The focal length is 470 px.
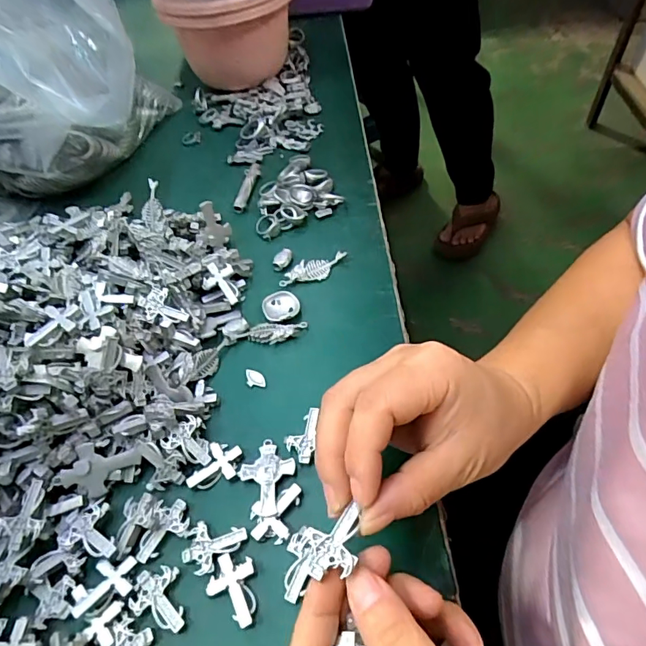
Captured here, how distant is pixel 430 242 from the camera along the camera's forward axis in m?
1.26

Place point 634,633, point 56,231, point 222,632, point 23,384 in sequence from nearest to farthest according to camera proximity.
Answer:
point 634,633, point 222,632, point 23,384, point 56,231

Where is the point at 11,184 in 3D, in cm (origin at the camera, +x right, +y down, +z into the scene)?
(-29.2, -13.0, 44.1)

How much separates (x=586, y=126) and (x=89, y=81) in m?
1.61

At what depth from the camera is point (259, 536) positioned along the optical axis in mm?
257

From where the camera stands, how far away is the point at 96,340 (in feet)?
0.94

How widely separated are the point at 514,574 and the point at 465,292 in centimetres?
97.5

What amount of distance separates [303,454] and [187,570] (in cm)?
8.6

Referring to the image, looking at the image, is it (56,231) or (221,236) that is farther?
(221,236)

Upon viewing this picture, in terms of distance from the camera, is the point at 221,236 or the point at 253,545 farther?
the point at 221,236

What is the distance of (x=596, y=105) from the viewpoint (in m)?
1.46

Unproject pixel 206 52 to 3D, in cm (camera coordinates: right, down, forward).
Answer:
(-12.1, -28.3, 48.8)

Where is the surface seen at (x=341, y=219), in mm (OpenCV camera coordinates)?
(16, -90, 408)

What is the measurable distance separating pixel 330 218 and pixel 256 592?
0.28 metres

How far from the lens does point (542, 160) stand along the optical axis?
151.7 centimetres

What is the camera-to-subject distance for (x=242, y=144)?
0.47 metres

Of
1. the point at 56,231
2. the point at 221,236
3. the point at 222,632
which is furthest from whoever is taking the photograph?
the point at 221,236

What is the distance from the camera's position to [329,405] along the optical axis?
21.5 cm

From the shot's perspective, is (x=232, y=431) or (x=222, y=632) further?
(x=232, y=431)

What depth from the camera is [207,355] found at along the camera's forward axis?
0.33 m

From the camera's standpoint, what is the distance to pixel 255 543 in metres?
0.26

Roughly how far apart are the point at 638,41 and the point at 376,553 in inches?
69.99

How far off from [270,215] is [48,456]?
24.5 centimetres
